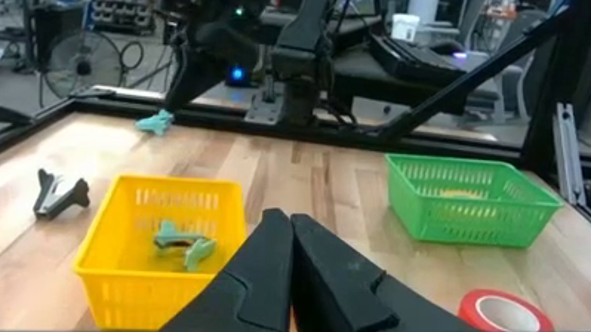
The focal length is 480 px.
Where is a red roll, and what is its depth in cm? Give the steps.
Pixel: (496, 310)
Opposite edges: (459, 310), (542, 313)
Size in pixels = √((542 − 459)² + (313 − 310)²) = 83 px
Real size ≈ 6.4 cm
Distance = focal length × real size / size in pixels = 480 × 6.4 / 83 = 37.0 cm
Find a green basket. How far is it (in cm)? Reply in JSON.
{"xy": [464, 202], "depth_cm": 48.1}
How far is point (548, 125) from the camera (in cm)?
73.5
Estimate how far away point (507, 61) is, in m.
0.719
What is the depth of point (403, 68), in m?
0.955
